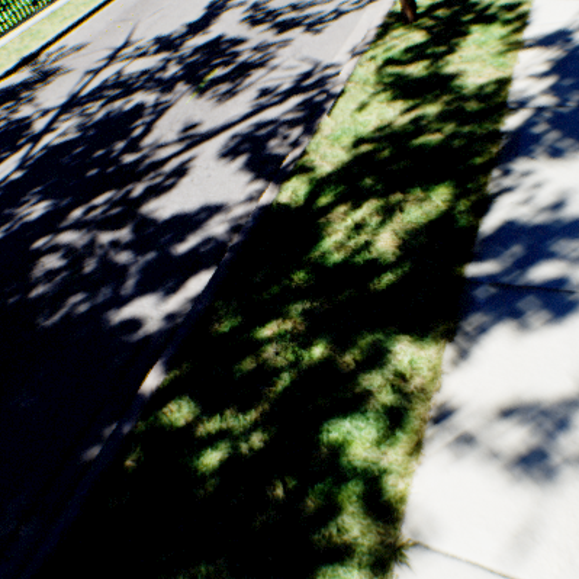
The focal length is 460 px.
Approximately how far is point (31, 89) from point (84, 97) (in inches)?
85.7

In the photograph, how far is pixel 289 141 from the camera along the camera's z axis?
5.50m

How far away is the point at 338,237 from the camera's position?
3.96 m

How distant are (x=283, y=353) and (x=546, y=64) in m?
4.13

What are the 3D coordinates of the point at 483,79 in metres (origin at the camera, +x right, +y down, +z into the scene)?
(2.08, -2.23, 4.91)

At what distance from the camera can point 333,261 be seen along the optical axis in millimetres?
3781

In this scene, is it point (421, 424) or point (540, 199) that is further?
point (540, 199)

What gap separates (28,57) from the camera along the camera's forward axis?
11.4 m

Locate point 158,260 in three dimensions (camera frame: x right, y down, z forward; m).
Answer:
(-1.29, -0.28, 4.71)

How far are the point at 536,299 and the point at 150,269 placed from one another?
344 centimetres

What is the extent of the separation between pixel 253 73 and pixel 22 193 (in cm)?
371

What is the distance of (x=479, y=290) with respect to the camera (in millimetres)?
3161

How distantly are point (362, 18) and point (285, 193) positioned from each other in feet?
14.4

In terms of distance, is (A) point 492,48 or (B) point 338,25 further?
(B) point 338,25

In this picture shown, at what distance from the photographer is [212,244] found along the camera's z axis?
462 cm

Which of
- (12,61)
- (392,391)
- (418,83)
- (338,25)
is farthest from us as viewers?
(12,61)

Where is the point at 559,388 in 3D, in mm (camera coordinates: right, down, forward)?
(1543, 565, 2556)

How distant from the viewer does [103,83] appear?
878cm

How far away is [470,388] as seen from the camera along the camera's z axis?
2.72 metres

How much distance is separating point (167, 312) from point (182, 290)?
26 centimetres

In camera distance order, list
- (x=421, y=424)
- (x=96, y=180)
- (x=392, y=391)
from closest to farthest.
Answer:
(x=421, y=424), (x=392, y=391), (x=96, y=180)

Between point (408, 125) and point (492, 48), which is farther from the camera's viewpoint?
point (492, 48)

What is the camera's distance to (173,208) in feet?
17.3
